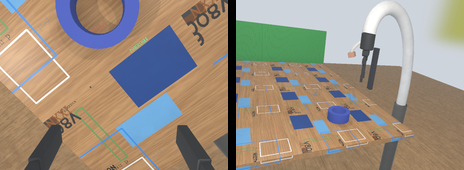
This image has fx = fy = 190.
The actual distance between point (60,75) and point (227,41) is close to 29.6 centimetres.
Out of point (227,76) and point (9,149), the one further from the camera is point (9,149).
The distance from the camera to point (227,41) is 32.4 centimetres.
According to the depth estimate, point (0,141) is 121.3 centimetres from the camera.
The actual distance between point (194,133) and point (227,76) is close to 12.6 centimetres.
